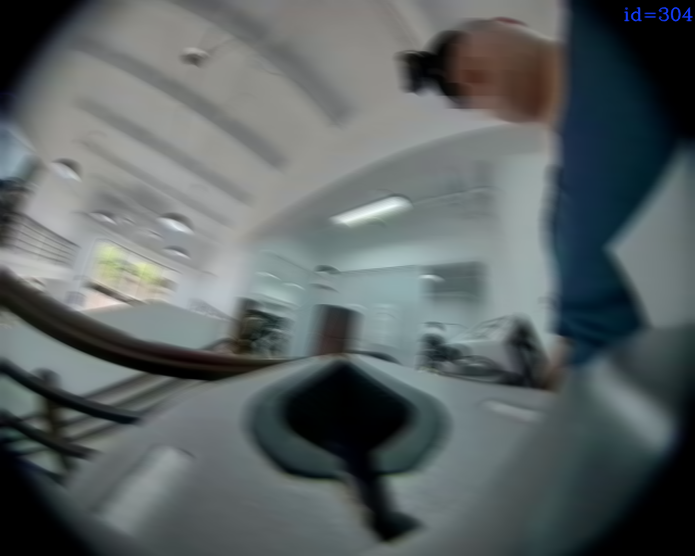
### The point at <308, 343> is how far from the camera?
3.41 m

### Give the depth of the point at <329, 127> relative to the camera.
1.68 m

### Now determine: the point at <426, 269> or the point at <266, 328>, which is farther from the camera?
the point at <266, 328>

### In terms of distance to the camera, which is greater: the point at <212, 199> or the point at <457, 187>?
the point at <212, 199>

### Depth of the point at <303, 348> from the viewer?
3.48 m

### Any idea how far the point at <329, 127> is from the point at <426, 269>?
2.49 m

